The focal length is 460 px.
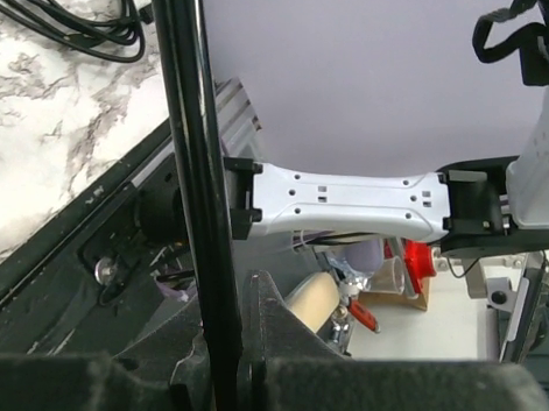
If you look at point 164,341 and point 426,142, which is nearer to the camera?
point 164,341

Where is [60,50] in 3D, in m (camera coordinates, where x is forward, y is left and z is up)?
(0.451, 0.213, 0.154)

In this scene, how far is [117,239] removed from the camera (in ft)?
1.55

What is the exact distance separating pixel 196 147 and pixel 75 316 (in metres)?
0.41

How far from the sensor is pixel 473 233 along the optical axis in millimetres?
435

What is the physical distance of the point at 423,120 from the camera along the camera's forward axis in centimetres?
67.0

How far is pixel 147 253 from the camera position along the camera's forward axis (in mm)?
504

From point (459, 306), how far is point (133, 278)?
2.67 metres

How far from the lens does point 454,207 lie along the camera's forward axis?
1.464ft

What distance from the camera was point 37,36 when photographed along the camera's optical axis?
43.0 cm

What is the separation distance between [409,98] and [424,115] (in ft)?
0.11

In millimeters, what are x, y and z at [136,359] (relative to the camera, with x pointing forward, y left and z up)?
(74, 23, -25)

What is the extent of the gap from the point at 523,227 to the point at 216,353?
1.379ft

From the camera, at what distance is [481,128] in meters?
0.65

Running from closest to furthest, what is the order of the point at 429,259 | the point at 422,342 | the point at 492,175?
the point at 492,175
the point at 429,259
the point at 422,342

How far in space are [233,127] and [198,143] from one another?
64.7cm

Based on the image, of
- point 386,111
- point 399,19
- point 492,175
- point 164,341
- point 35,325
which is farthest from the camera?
point 386,111

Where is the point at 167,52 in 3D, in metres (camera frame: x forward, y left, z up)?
(0.063, 0.015, 0.021)

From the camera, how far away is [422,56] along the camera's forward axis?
2.031 ft

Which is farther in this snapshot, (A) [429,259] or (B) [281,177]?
(A) [429,259]

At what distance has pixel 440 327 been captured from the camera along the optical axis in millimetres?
2698

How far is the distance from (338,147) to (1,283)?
1.714 feet

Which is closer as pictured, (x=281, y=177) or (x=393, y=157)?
(x=281, y=177)
